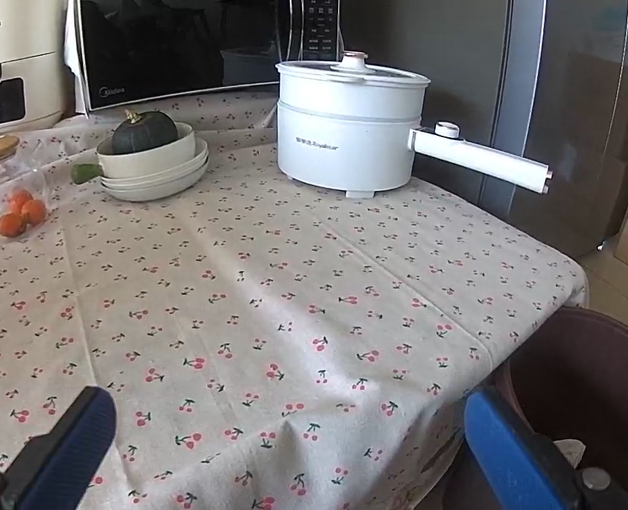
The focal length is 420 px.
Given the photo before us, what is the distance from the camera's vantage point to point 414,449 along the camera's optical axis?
1.024ft

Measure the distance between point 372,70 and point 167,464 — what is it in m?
0.60

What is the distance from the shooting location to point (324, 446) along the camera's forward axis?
0.865 ft

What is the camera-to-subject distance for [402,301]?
1.280ft

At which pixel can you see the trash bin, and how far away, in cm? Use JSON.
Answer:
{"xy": [612, 390], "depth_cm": 42.5}

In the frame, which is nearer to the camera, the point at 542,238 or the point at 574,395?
the point at 574,395

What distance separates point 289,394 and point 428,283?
0.20m

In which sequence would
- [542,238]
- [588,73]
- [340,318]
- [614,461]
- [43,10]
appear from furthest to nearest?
[542,238], [588,73], [43,10], [614,461], [340,318]

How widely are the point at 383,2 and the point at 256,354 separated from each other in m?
0.81

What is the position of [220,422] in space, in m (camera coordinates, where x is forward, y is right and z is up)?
(0.275, -0.066, -0.119)

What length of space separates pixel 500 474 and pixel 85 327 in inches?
14.39

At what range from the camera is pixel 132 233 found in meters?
0.49

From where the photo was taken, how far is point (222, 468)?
23.2 cm

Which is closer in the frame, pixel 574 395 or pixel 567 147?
pixel 574 395

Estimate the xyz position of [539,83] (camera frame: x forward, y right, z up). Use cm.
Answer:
(56.2, 36.5, 27.8)

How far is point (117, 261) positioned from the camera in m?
0.44

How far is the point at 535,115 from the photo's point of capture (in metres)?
0.60

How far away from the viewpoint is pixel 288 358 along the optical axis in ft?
1.10
